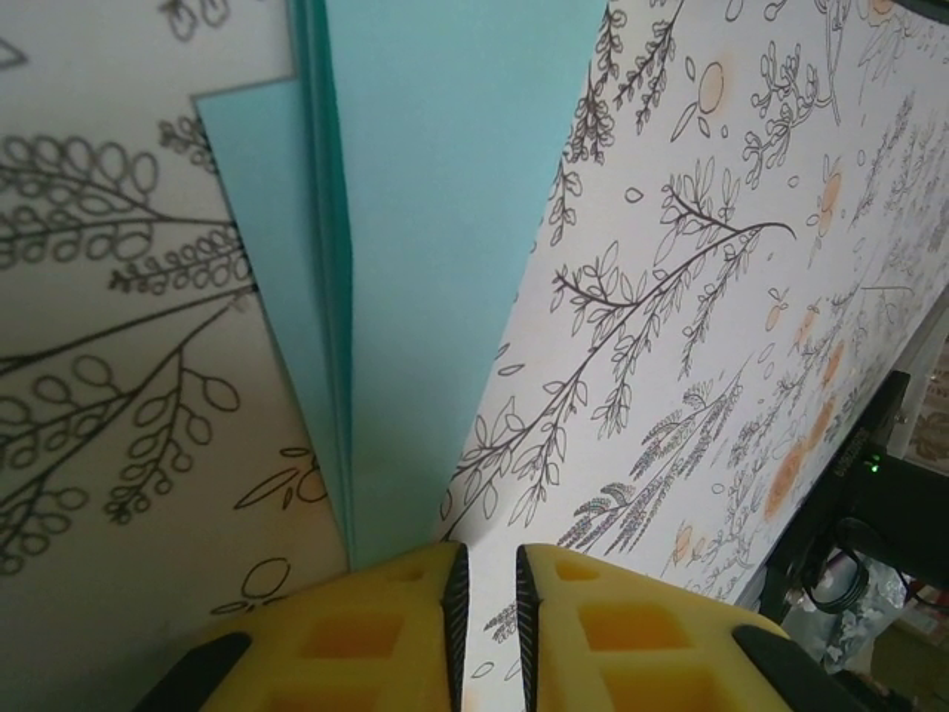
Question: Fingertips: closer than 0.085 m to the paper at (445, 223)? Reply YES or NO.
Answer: YES.

